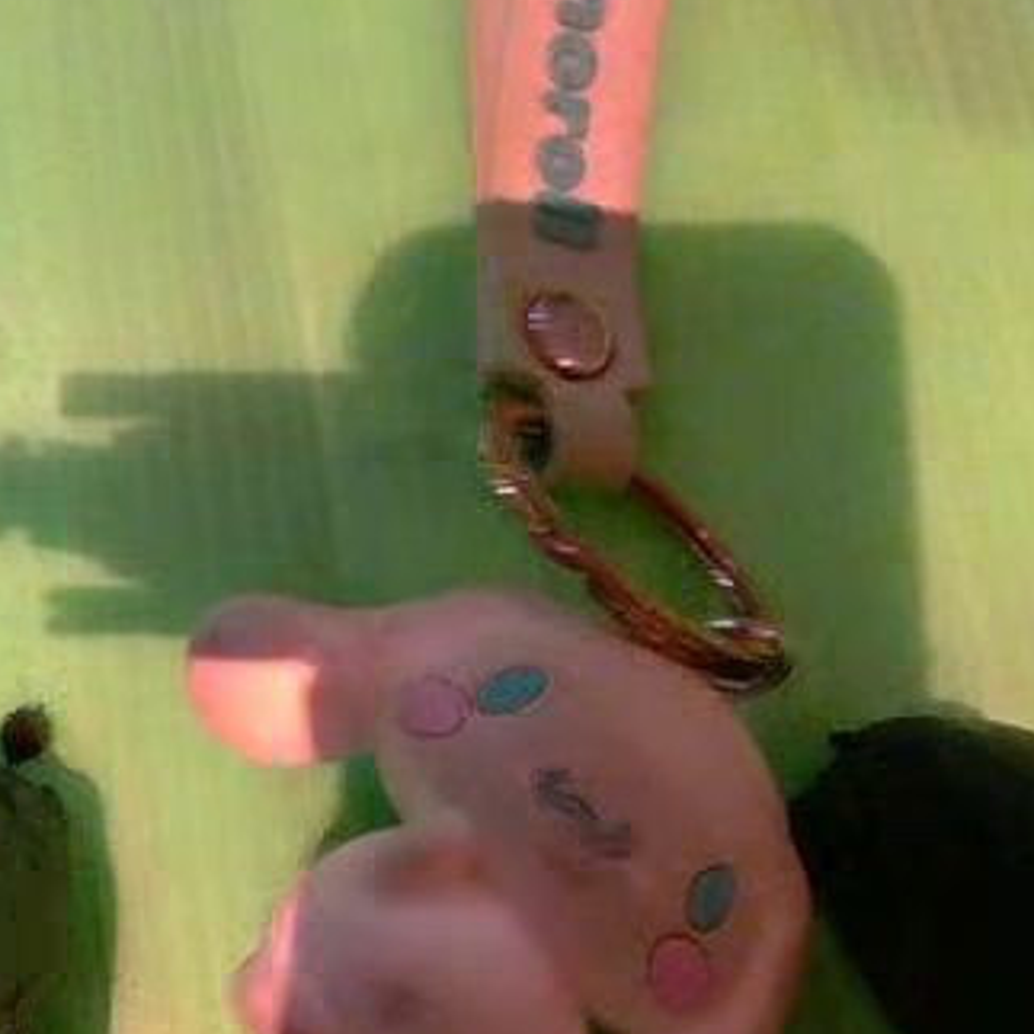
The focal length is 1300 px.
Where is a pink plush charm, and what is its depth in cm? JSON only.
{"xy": [584, 862], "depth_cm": 8.5}
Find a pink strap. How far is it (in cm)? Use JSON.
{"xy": [561, 20], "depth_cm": 10.6}
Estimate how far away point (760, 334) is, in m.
0.113
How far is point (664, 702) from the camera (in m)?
0.090
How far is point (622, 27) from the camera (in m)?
0.107
